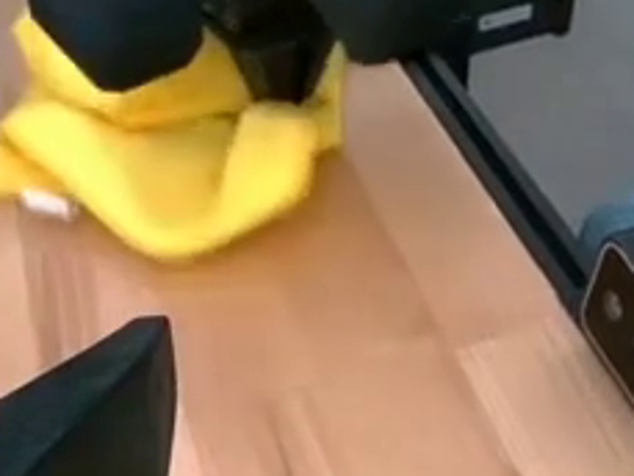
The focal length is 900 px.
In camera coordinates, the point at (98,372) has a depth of nine centimetres.
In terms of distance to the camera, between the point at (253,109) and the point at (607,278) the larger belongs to the point at (253,109).
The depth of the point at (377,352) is thirty-two centimetres.
